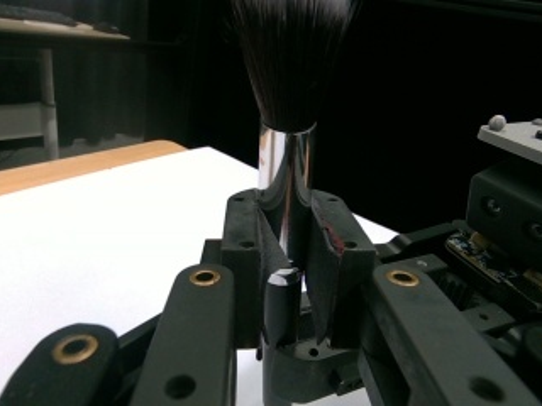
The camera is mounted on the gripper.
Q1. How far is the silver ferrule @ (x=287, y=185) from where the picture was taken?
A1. 9cm.

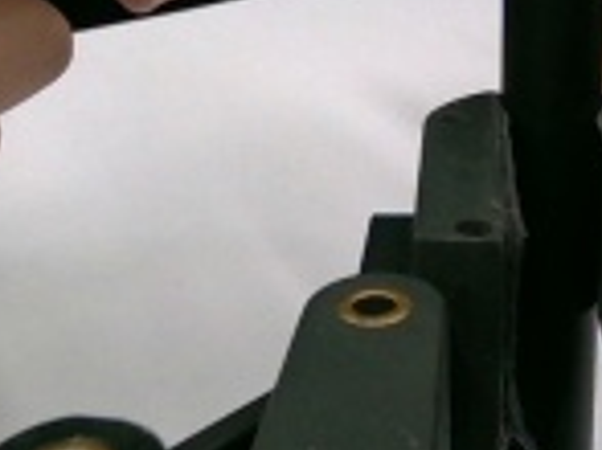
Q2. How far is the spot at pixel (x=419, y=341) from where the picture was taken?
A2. 6cm.

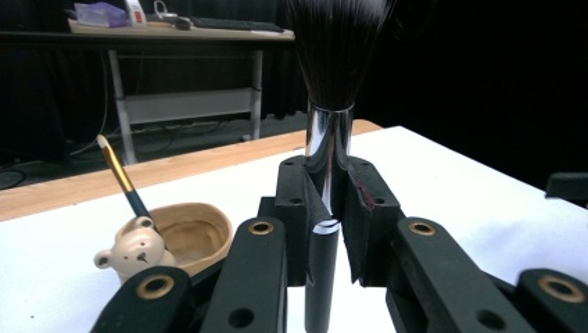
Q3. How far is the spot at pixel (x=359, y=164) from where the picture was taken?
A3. 10cm.

